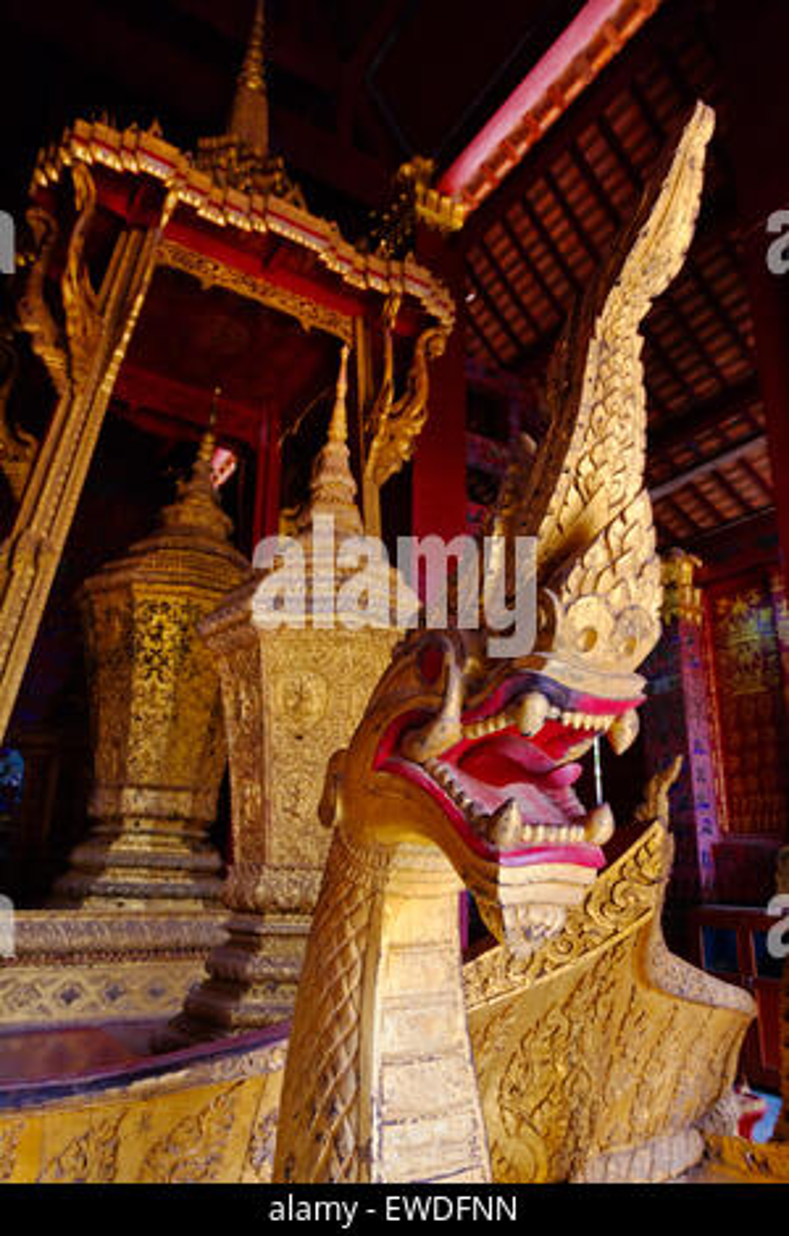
Prompt: Along whichever side is longest, how long is the ornate gilded shrine at column 287, row 742, in m?
Response: 2.15m

Prompt: Tell me the distance from the viewpoint to the ornate gilded shrine at column 287, row 742. Use m.
Response: 2.67m

